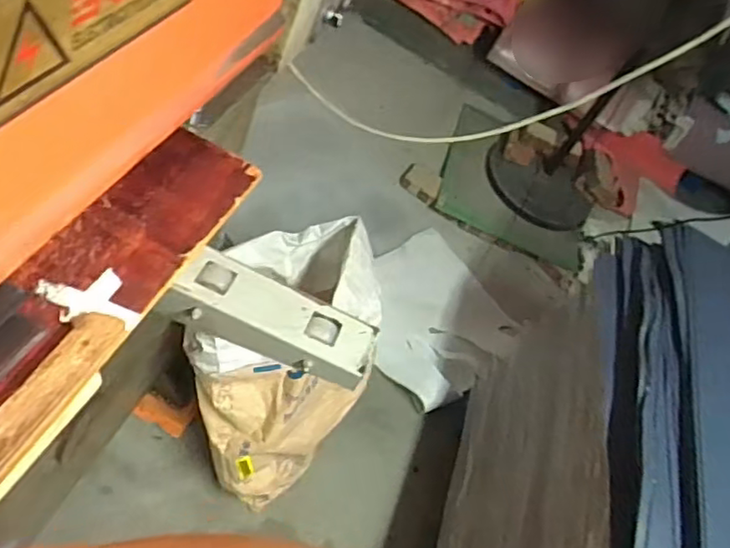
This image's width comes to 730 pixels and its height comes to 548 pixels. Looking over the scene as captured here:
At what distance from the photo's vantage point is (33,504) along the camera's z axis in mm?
1001

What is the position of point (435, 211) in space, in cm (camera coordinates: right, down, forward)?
(24.1, -21.5, 220.9)

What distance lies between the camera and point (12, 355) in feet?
1.77

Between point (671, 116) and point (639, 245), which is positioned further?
point (671, 116)

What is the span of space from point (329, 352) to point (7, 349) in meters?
0.29

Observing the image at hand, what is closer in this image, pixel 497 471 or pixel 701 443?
pixel 701 443

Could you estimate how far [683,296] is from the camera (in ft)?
3.60

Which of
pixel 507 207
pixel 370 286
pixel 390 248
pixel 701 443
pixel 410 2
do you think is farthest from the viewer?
pixel 410 2

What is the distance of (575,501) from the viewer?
3.318 ft

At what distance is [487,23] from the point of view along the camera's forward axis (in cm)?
258.2

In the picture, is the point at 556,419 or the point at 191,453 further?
the point at 191,453

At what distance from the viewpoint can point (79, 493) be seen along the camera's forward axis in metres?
1.31

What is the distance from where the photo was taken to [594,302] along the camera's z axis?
134.0 cm

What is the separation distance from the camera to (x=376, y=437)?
5.227 ft

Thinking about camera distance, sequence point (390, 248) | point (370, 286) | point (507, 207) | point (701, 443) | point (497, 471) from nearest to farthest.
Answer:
point (701, 443)
point (370, 286)
point (497, 471)
point (390, 248)
point (507, 207)

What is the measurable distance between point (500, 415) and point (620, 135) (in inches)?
57.60

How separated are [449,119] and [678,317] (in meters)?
1.57

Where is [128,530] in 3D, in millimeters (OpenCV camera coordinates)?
(-476, 516, 1290)

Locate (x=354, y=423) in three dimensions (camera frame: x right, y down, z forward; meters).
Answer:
(-0.027, 0.373, 1.603)

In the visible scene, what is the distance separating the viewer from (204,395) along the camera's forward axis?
1251 mm

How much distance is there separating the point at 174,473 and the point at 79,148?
1.04m

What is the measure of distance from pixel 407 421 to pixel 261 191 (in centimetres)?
85.2

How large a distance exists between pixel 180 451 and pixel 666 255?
1.11 m
